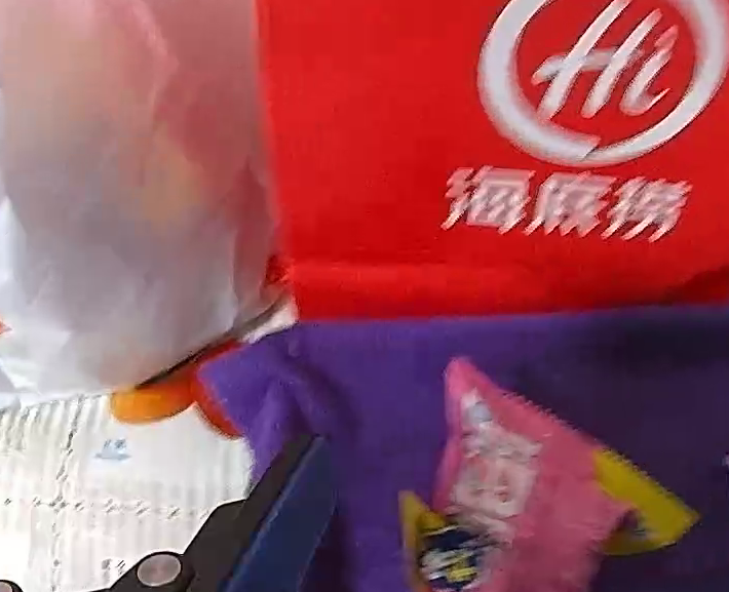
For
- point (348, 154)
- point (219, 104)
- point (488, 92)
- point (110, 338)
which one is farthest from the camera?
point (219, 104)

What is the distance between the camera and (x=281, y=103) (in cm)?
20.2

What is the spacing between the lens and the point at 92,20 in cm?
18.3

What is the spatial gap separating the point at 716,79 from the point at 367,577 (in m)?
0.22

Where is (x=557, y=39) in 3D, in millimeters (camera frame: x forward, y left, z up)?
(179, -57, 81)

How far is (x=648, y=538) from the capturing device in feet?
0.63

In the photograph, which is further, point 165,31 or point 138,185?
point 165,31

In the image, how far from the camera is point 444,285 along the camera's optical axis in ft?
0.89

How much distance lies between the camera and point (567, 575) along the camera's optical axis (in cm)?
17.3

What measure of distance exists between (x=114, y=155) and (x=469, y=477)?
15.5cm

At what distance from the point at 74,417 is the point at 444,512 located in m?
0.19

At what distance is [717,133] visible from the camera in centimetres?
20.1

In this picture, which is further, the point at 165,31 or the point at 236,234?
the point at 236,234

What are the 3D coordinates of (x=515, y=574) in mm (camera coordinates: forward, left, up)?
(169, -40, -82)

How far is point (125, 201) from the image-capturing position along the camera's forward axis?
0.690ft

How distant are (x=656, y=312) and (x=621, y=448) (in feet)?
0.21

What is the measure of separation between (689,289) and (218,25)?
25.6 cm

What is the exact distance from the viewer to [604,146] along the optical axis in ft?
0.69

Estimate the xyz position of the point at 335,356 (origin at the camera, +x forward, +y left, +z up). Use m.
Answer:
(0.259, 0.012, -0.025)

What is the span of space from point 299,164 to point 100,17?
91 mm

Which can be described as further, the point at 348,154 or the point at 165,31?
the point at 165,31

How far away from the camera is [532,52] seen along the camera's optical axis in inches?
7.24

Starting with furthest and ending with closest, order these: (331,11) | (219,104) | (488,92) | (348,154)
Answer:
(219,104) → (348,154) → (488,92) → (331,11)
